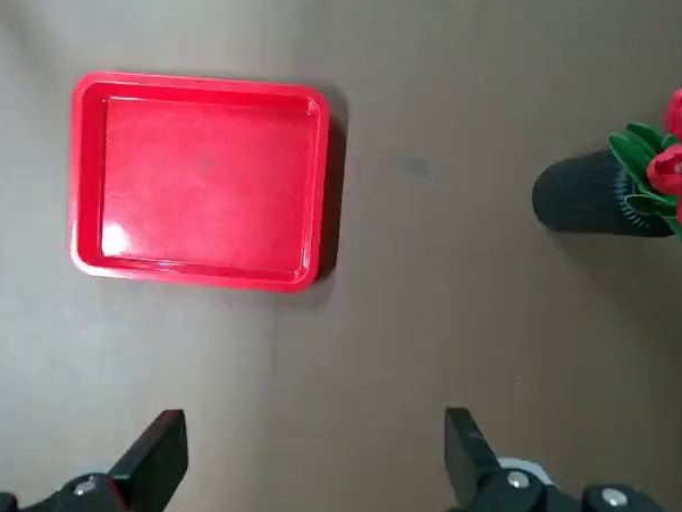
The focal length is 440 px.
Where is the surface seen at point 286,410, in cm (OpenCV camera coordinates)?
(-7.7, 21.8, 61.9)

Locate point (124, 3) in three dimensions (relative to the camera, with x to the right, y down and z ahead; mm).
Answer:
(-287, -334, 580)

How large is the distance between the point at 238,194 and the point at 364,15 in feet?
0.944

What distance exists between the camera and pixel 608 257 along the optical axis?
1.934 ft

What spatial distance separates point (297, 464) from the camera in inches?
24.60

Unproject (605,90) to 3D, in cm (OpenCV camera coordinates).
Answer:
(34.7, -21.8, 57.2)

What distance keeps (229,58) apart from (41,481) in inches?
26.06

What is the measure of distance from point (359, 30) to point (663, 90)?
0.406m

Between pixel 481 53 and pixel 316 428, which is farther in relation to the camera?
pixel 316 428

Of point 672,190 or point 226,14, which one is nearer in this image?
point 672,190

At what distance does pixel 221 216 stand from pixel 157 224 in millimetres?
90

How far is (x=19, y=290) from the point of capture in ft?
2.020

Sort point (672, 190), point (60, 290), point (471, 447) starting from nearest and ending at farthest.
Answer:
point (471, 447)
point (672, 190)
point (60, 290)

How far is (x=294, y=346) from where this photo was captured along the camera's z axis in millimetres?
611

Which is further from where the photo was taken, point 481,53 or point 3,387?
point 3,387

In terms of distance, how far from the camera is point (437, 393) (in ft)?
2.005

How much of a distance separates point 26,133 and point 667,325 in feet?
3.004

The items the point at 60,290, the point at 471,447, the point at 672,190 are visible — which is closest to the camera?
the point at 471,447

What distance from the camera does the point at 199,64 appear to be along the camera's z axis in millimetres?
584

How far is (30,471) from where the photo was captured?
25.07 inches

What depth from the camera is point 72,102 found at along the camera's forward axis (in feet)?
1.939

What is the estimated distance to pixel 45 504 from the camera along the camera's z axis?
9.7 centimetres

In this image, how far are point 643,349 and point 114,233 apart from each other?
2.452ft
